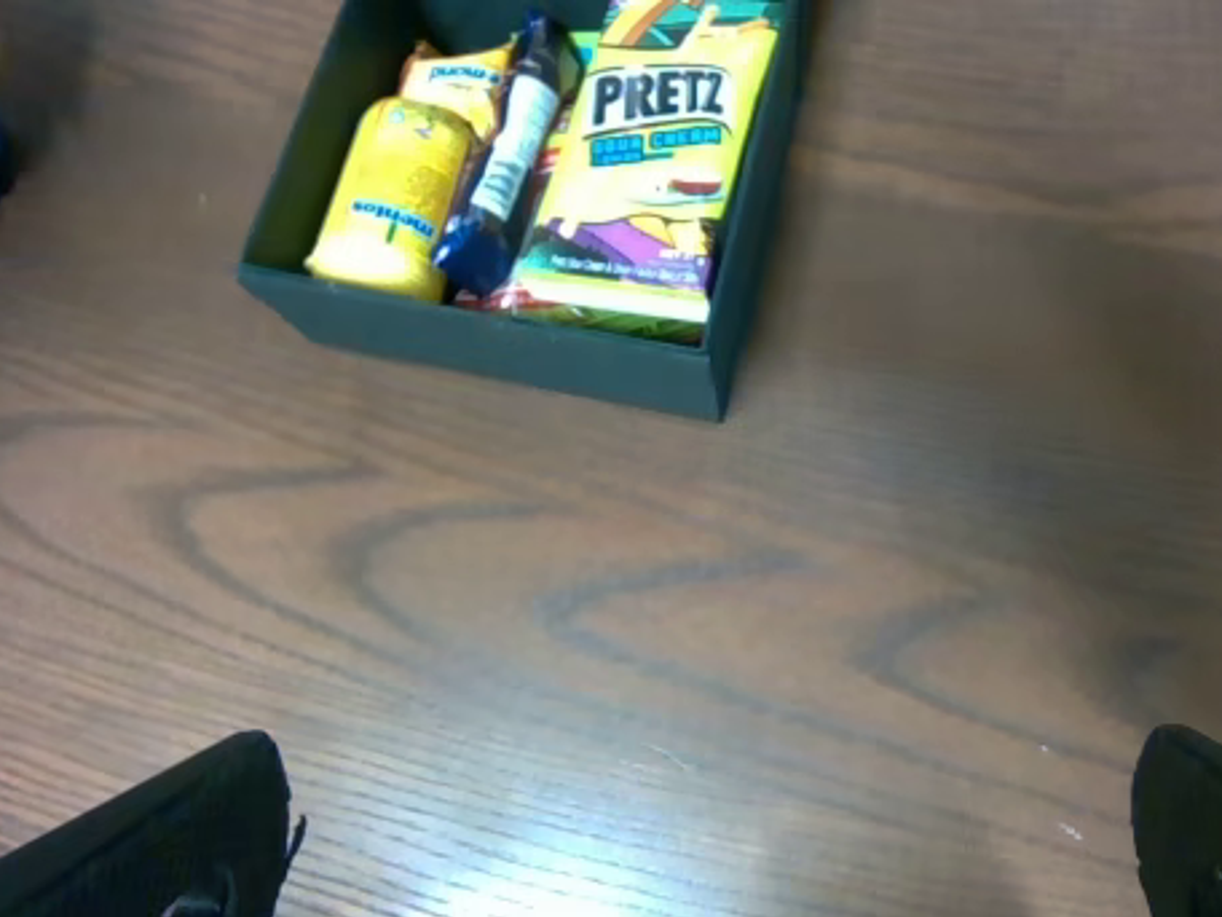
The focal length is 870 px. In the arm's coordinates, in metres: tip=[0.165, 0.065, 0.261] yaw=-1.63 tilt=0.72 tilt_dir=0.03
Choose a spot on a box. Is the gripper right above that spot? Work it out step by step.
Box: pixel (631, 371)
Where the gripper would land: (751, 753)
Error right in the picture ≈ -0.047 m
Error up in the picture ≈ 0.148 m
Picture right, in the arm's axes = (cos(yaw), sin(yaw)) = (cos(-1.63), sin(-1.63)) = (-0.059, -0.998)
Picture up, in the arm's axes = (-sin(yaw), cos(yaw)) = (0.998, -0.059)
Move = error right × picture right + error up × picture up = -0.047 × (-0.059, -0.998) + 0.148 × (0.998, -0.059) = (0.150, 0.038) m
New position = tip + move = (0.165, 0.065) + (0.150, 0.038) = (0.315, 0.103) m
Distance to move = √(0.150² + 0.038²) = 0.155 m
Lined up (within 0.02 m)? 0.155 ≥ 0.02, so no
